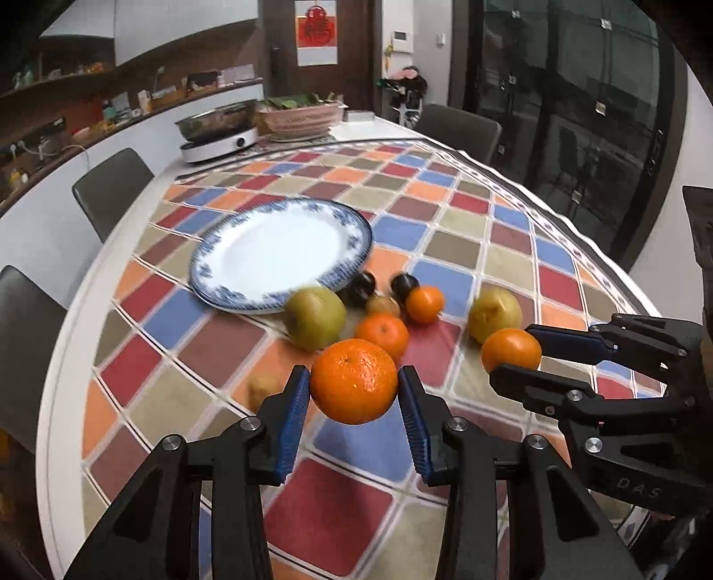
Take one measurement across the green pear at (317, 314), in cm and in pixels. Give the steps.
Physical size ≈ 4.6 cm
Endpoints: (287, 331), (342, 302)
Apparent size = √((342 - 287)² + (331 - 302)²) = 62 px
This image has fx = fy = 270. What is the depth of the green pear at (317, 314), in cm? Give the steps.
Depth = focal length × physical size / apparent size = 270 × 4.6 / 62 = 20.0 cm
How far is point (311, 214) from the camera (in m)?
0.35
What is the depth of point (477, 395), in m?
0.19
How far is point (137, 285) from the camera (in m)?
0.28
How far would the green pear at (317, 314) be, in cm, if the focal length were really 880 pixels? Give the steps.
Depth = focal length × physical size / apparent size = 880 × 4.6 / 62 = 65.3 cm
